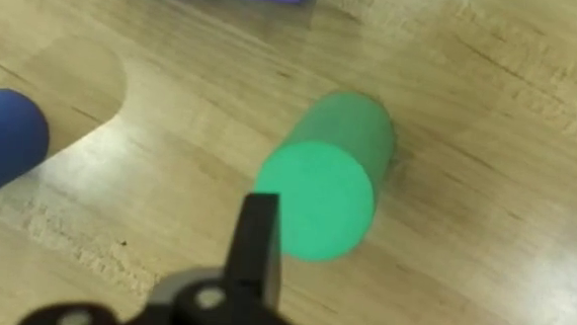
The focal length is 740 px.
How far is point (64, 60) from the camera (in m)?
0.310
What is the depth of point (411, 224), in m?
0.306
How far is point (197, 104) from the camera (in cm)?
30.6
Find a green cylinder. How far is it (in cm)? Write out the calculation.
Position in the image: (327, 167)
Edges: (268, 157), (379, 191)
Apparent size = sqrt((379 - 268)^2 + (191 - 157)^2) = 116 px
Actual size ≈ 3.5 cm
Depth = focal length * actual size / apparent size = 740 * 3.5 / 116 = 22.3 cm
